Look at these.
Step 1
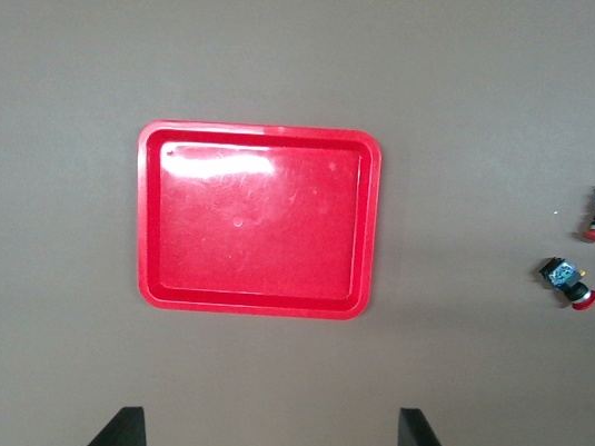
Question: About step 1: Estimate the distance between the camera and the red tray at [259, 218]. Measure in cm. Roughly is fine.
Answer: Approximately 63 centimetres

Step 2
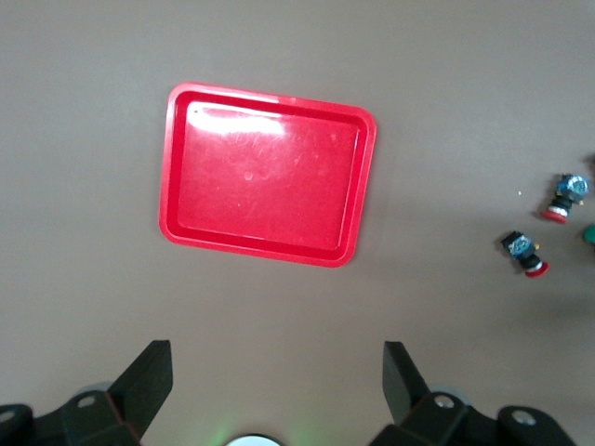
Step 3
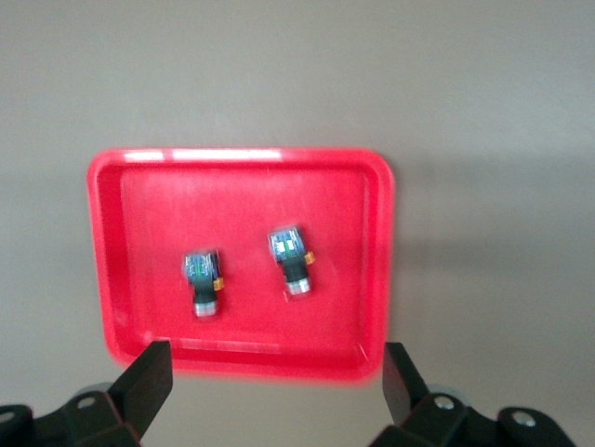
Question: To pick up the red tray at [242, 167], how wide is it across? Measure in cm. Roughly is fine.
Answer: Approximately 34 centimetres

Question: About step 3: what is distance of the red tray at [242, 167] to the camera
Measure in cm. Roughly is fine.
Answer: Approximately 40 centimetres

